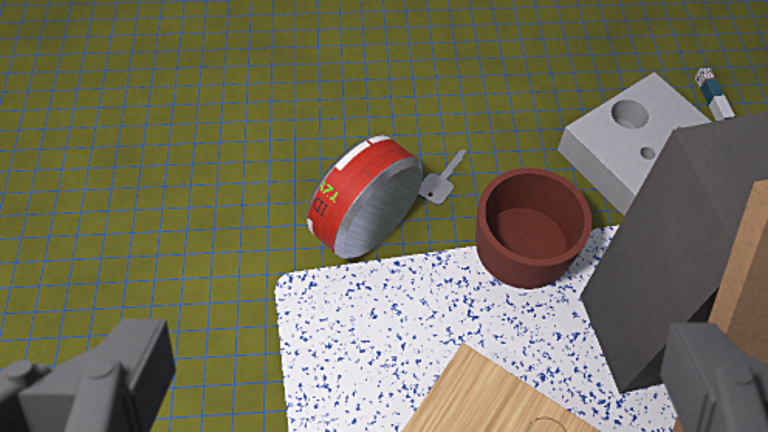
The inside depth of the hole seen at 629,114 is 1.0in.
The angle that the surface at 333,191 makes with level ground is 37°.
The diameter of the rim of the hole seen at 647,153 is 0.5in.
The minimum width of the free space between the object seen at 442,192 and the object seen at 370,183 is 0.8in.
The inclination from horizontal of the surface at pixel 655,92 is 0°.
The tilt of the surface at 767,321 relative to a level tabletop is 71°.
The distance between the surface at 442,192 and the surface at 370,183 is 4.2in.
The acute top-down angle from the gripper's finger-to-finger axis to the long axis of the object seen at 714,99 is 78°.
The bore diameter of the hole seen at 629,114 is 1.1in.
